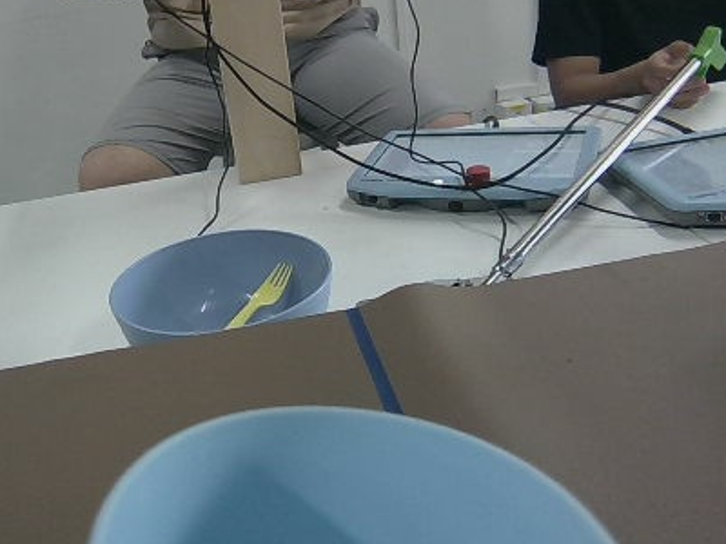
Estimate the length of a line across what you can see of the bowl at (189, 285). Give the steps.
Actual size ≈ 19.5 cm
Opposite edges: (109, 300), (329, 263)
Size in the image = √((329 − 109)² + (300 − 263)²) = 223 px
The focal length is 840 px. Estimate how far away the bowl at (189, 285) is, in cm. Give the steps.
Depth = focal length × actual size / size in the image = 840 × 19.5 / 223 = 73.5 cm
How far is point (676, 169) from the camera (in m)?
0.962
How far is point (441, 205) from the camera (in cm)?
101.9
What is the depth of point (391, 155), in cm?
113.8
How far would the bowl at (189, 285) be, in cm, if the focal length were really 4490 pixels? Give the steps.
Depth = focal length × actual size / size in the image = 4490 × 19.5 / 223 = 392.6 cm
